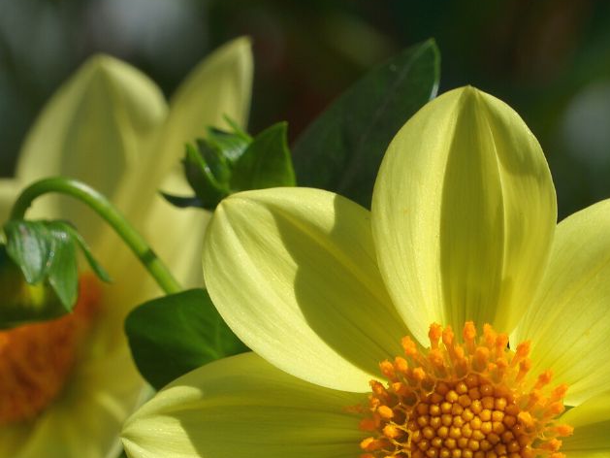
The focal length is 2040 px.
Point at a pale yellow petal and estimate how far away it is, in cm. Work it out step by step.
Location: (463, 213)
Opposite edges: (455, 326), (470, 87)
Apparent size = √((470 - 455)² + (326 - 87)²) = 239 px
Physical size ≈ 2.8 cm
Depth = focal length · physical size / apparent size = 2040 · 2.8 / 239 = 23.9 cm
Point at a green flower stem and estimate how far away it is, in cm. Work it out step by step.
Location: (103, 212)
Opposite edges: (35, 181), (180, 286)
Apparent size = √((180 - 35)² + (286 - 181)²) = 179 px
Physical size ≈ 2.2 cm
Depth = focal length · physical size / apparent size = 2040 · 2.2 / 179 = 25.1 cm
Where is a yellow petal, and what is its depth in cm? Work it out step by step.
Location: (168, 150)
Opposite edges: (156, 251), (234, 40)
Apparent size = √((234 - 156)² + (251 - 40)²) = 225 px
Physical size ≈ 3.1 cm
Depth = focal length · physical size / apparent size = 2040 · 3.1 / 225 = 28.1 cm
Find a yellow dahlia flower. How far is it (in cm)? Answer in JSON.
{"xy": [463, 433], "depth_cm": 25.1}
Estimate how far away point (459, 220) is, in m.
0.24
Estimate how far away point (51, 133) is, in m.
0.30
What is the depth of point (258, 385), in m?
0.24
